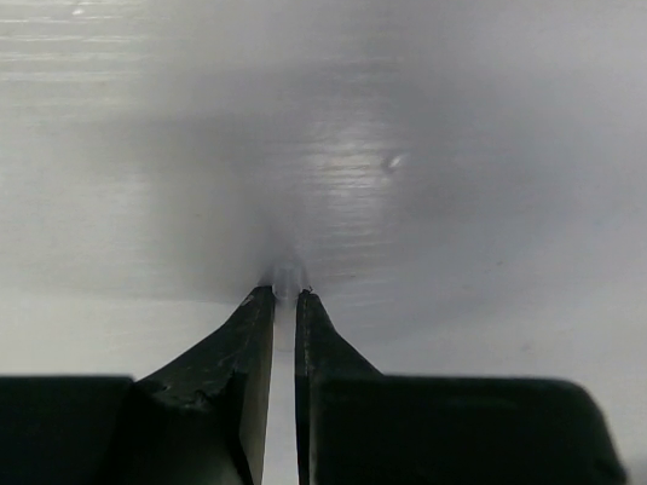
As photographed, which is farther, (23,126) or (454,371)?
(454,371)

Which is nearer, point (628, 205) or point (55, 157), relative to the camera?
point (55, 157)

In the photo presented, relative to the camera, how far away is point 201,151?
0.102 m

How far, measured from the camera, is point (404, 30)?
9.4 centimetres

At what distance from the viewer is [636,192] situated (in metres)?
0.130

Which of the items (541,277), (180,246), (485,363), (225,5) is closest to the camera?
(225,5)

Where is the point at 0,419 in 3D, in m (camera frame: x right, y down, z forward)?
(-0.022, 0.012, 0.031)

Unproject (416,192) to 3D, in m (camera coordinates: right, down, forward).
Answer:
(0.023, -0.012, 0.118)

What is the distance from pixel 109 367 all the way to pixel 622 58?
153mm

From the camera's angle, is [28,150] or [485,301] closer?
[28,150]

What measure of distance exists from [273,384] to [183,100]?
0.097m

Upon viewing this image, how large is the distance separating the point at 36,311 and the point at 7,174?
41 mm

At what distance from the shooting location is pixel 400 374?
168mm

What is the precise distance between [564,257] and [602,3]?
0.069 m

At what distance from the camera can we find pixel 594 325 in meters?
0.164

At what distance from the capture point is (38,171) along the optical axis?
98 mm

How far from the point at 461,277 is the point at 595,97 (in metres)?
0.056

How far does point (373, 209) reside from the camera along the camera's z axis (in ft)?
0.392

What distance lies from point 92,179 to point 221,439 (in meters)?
0.064

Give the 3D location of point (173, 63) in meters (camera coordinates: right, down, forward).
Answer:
(-0.029, -0.035, 0.090)

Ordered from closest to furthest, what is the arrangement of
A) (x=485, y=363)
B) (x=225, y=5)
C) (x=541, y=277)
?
(x=225, y=5) < (x=541, y=277) < (x=485, y=363)

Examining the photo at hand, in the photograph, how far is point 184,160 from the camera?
10.3 cm

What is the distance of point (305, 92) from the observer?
9.8cm
